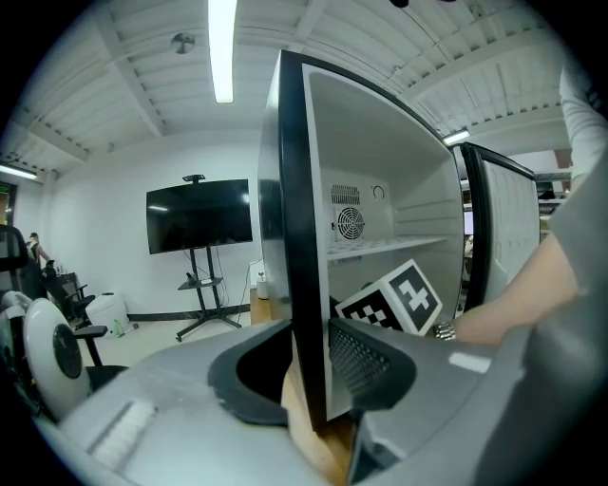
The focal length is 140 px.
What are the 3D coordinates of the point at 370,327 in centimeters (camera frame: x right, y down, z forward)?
(4.2, 5.5, 8.6)

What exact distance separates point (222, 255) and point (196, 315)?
1029 mm

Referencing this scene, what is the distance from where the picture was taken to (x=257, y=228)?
74.75 inches

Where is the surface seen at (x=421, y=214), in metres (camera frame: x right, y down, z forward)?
(0.303, -0.088, 0.326)

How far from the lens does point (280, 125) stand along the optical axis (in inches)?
3.74

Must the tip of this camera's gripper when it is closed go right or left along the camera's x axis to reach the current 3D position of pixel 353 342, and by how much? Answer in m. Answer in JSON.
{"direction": "right", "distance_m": 0.020}

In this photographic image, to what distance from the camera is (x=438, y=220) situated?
28.4 cm

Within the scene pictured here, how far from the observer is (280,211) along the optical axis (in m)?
0.100

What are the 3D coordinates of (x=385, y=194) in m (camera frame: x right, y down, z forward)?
(0.236, -0.166, 0.401)

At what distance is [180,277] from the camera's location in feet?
5.178

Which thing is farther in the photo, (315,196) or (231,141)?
(231,141)

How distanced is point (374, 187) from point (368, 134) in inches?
8.31

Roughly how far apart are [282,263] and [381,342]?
82mm

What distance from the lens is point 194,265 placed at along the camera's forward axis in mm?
1441

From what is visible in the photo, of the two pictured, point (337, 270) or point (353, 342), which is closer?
point (353, 342)

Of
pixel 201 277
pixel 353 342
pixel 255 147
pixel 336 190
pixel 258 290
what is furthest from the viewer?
pixel 255 147

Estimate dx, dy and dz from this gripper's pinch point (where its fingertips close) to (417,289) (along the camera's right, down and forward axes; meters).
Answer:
(0.094, -0.013, 0.004)

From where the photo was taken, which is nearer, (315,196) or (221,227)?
(315,196)

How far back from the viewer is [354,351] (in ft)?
0.253

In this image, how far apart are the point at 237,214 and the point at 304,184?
1589 mm

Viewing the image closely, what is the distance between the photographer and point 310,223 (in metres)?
0.102

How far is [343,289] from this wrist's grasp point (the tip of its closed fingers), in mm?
274

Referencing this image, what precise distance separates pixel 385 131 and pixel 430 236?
0.282 meters

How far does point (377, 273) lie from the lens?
407 mm

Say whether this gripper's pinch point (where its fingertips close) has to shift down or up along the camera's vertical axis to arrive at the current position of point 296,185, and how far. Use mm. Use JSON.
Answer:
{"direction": "up", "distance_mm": 98}

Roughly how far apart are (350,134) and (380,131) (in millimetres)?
52

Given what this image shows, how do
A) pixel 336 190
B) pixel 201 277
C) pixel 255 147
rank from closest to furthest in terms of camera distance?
1. pixel 336 190
2. pixel 201 277
3. pixel 255 147
